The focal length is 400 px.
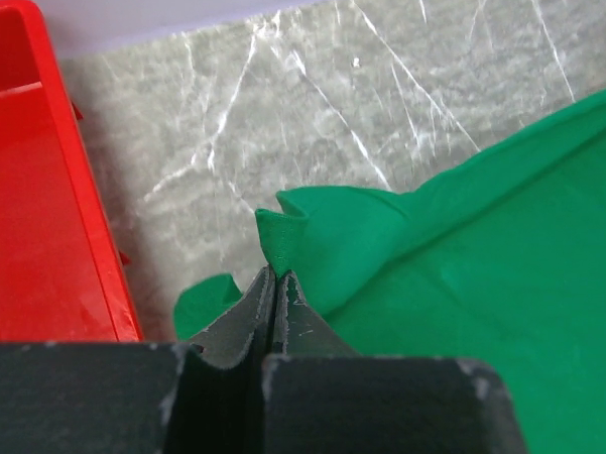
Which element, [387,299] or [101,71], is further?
[101,71]

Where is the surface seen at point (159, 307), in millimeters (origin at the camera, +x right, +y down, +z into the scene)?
(-116, 65, 315)

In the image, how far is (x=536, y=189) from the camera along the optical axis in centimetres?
38.7

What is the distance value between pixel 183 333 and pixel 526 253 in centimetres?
31.2

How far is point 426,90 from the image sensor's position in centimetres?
42.0

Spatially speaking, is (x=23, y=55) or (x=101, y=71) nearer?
(x=23, y=55)

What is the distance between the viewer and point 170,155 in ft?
1.18

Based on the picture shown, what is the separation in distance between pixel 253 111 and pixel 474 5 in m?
0.30

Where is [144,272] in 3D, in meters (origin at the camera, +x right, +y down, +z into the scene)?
(-0.131, 0.038, 0.322)

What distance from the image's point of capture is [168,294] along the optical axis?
0.32 meters

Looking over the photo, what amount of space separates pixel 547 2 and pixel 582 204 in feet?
0.90

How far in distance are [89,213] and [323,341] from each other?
22.6cm

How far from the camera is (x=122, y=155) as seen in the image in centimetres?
35.5

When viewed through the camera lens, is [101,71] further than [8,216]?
Yes

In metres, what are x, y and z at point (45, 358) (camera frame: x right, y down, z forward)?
(-0.022, 0.011, 0.033)

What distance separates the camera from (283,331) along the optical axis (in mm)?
88

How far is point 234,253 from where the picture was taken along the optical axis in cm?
33.7

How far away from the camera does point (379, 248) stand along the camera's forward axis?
0.34m

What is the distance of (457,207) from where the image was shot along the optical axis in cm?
36.6

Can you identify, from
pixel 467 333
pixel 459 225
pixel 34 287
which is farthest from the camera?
pixel 459 225

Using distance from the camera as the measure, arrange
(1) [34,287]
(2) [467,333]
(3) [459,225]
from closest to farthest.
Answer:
(1) [34,287]
(2) [467,333]
(3) [459,225]

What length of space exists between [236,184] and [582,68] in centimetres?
42.0

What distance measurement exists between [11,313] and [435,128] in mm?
411
